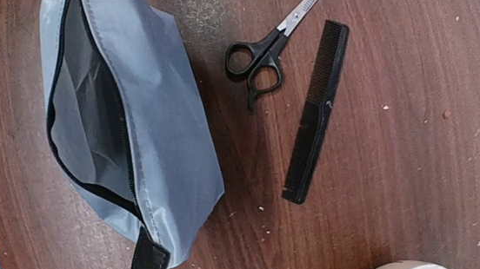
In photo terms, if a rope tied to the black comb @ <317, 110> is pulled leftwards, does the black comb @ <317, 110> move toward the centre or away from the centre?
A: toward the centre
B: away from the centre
A
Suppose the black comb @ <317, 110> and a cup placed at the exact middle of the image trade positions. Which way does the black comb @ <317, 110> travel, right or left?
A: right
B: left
B
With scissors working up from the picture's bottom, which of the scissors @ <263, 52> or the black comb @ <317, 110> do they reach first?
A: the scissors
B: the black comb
B
